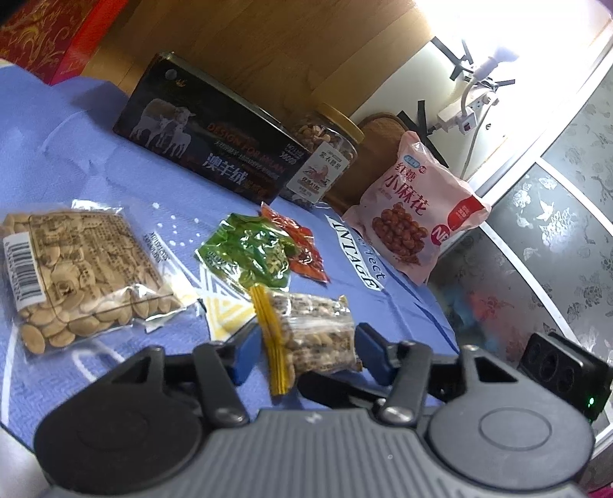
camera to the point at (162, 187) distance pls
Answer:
~19.8 cm.
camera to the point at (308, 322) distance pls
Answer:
~16.9 cm.
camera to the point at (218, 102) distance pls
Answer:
~22.4 cm.
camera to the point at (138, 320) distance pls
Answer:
~11.2 cm.
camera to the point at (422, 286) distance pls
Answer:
~59.2 cm.
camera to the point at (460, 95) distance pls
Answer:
~47.8 cm.
